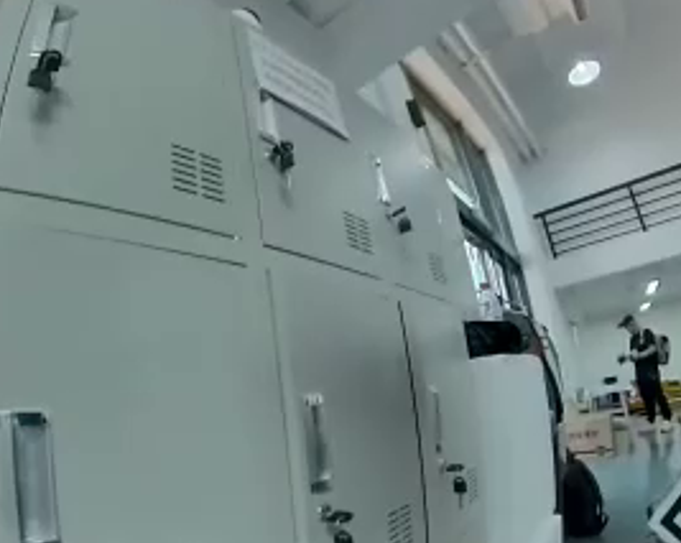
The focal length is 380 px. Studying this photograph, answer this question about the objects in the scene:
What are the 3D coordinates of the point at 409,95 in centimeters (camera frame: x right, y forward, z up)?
(57.6, 317.1, 141.2)

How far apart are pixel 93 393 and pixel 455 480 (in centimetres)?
57.9

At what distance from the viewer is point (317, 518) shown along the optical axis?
1.248 feet

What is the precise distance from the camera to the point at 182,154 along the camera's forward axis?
0.414 m

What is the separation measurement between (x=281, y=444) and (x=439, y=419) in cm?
40.0

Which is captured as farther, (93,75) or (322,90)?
(322,90)

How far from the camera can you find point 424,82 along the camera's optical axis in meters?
5.380

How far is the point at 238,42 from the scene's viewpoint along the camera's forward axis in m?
0.594

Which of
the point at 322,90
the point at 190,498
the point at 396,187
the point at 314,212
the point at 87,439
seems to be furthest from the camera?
the point at 396,187

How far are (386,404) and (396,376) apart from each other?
6.0 centimetres

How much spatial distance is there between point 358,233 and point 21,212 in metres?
0.490

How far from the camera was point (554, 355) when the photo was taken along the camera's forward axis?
2736 mm

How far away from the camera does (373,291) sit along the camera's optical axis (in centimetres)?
62.9

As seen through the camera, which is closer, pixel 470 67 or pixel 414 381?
pixel 414 381

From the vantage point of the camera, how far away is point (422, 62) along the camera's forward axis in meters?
5.047

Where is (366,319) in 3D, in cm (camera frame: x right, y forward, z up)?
(3.9, 58.3, -7.1)

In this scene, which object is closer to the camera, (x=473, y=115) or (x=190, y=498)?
(x=190, y=498)

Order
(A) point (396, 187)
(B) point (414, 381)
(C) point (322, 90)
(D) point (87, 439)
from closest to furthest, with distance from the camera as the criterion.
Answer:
(D) point (87, 439)
(B) point (414, 381)
(C) point (322, 90)
(A) point (396, 187)

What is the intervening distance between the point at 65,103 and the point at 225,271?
0.790 ft

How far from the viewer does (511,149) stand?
728.8 centimetres

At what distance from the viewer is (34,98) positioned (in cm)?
29.4

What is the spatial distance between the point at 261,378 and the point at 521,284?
6.249 m

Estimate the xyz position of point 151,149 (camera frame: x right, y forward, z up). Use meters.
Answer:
(-0.193, 0.383, 0.139)
